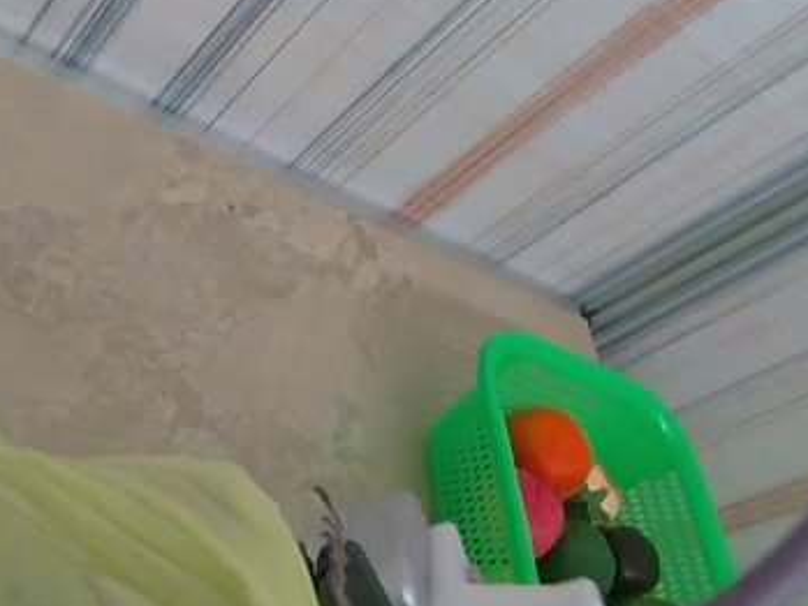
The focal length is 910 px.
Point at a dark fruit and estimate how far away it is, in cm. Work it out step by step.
Position in the image: (637, 563)
Opposite edges: (629, 529), (637, 595)
Span in pixels = √((637 - 629)² + (595 - 529)²) = 66 px
Real span ≈ 5.0 cm
Distance from the camera = focal length × real span / span in pixels = 910 × 5.0 / 66 = 68.9 cm
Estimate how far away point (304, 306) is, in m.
0.69
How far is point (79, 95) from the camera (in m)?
0.64
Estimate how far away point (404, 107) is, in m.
0.75
